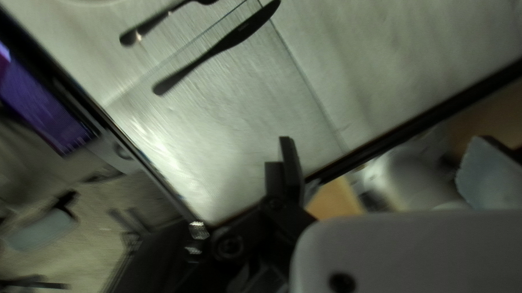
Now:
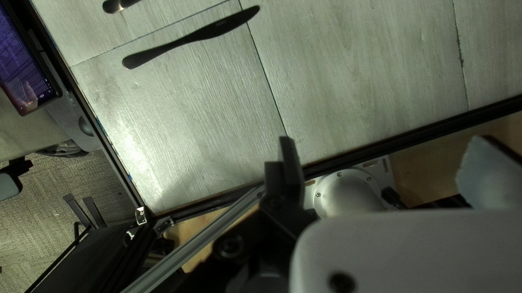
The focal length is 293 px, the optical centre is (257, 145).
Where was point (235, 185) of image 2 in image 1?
hidden
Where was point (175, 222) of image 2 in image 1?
hidden
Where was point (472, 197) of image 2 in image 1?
on the gripper
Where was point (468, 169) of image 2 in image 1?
on the gripper
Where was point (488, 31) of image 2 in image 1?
out of view
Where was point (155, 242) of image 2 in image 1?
hidden
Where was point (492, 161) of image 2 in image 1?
on the gripper
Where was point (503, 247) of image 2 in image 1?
on the gripper
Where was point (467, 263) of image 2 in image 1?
on the gripper
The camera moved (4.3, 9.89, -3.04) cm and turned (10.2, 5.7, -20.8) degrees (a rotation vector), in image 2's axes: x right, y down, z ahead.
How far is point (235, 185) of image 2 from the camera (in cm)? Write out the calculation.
In image 1: hidden, so can't triangulate
Depth by eye ≈ 56.1 cm
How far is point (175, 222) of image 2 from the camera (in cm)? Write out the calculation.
In image 1: hidden, so can't triangulate
Depth by eye ≈ 56.8 cm
